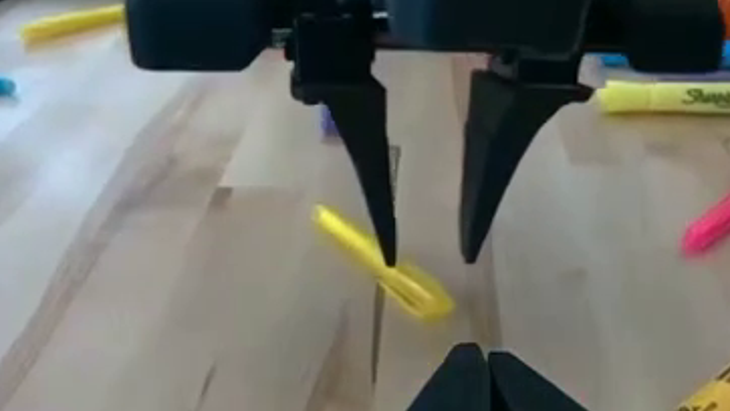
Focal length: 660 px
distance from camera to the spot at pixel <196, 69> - 19.9 cm.
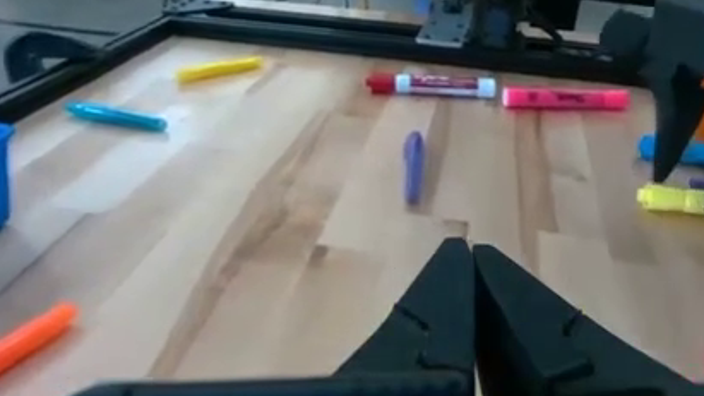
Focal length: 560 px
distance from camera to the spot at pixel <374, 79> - 50.5 cm.
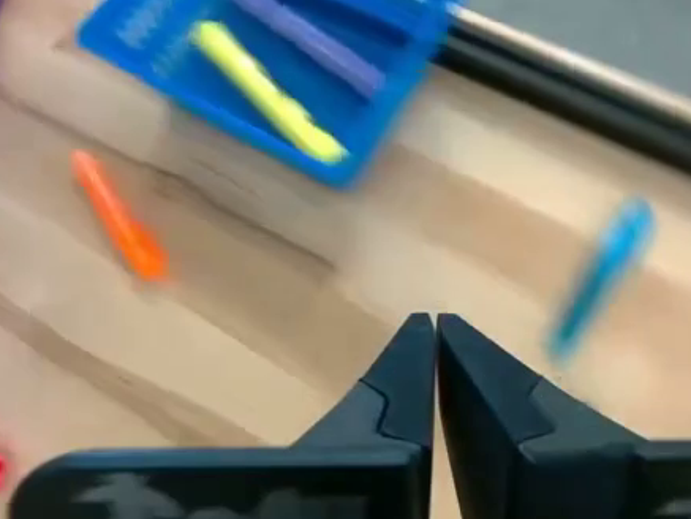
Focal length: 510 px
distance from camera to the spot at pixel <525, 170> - 26.2 cm.
